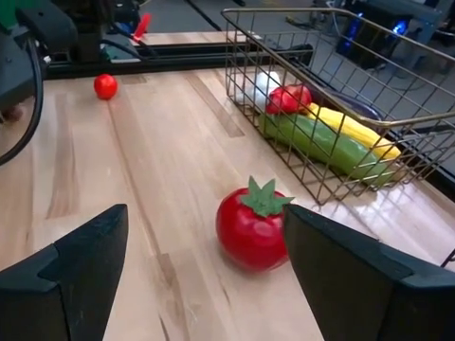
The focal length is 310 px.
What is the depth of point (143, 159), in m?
0.36
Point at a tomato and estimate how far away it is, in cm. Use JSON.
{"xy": [104, 83], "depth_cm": 43.4}
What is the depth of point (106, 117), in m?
0.42
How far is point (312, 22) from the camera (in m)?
3.29
